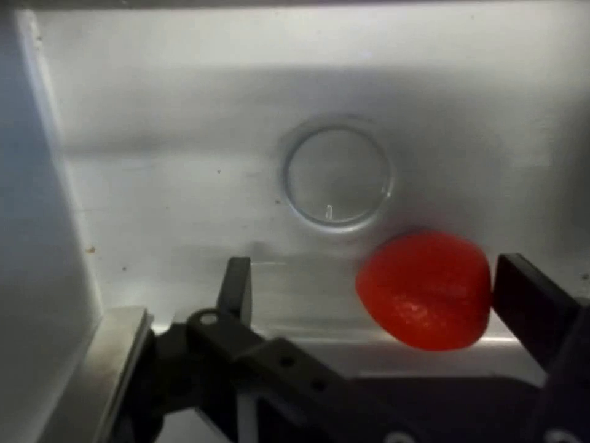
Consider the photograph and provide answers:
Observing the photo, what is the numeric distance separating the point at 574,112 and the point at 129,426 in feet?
0.53

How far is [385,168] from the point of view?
0.542 feet

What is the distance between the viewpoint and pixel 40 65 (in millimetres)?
159

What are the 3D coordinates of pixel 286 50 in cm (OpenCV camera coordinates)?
(-0.3, -5.7, 15.0)

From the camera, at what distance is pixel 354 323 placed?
19.5 cm

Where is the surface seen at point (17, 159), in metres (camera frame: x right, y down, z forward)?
(-0.097, -0.022, 0.158)

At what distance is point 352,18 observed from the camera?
0.14m

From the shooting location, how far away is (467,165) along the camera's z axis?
162 millimetres

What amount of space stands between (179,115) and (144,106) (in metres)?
0.01

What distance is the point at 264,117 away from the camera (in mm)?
160

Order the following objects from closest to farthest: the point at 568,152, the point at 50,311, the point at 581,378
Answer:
the point at 581,378 < the point at 568,152 < the point at 50,311

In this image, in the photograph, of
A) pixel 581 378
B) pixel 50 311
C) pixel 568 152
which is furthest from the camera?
pixel 50 311

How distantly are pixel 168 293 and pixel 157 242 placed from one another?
2.5cm

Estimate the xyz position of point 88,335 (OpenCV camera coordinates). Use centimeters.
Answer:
(-9.2, 5.0, 20.1)

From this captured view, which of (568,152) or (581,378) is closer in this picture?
(581,378)

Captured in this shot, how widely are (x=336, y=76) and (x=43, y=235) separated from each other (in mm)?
124

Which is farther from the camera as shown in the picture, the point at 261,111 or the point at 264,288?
the point at 264,288

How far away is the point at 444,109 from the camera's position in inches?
6.07

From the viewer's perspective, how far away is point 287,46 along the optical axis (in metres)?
0.15

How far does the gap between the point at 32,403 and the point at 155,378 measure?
0.301ft

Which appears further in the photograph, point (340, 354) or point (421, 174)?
point (340, 354)

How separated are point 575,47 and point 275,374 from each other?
0.14 meters

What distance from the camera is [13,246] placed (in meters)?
0.16
